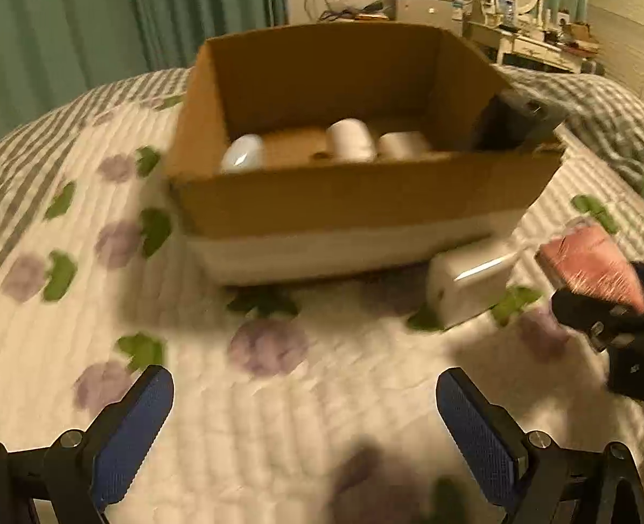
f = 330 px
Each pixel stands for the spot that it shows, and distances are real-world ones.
1. Say how far point (424,313) is from point (118,446). No need to be exact.
7 inches
2. Say how far point (167,254) is from point (364,287). No need to be exact.
6 inches
3. Say how far point (518,219) is from point (555,436). No need to be exact.
6 inches
4. Depth estimate for point (555,436), please. No need to be exact.
6 inches
5. Work out how far point (424,313) is from the camera's viewpoint. No need to be exact.
8 inches
6. I'm trying to figure out if point (69,356) or point (167,254) is closer to the camera. Which?
Point (69,356)
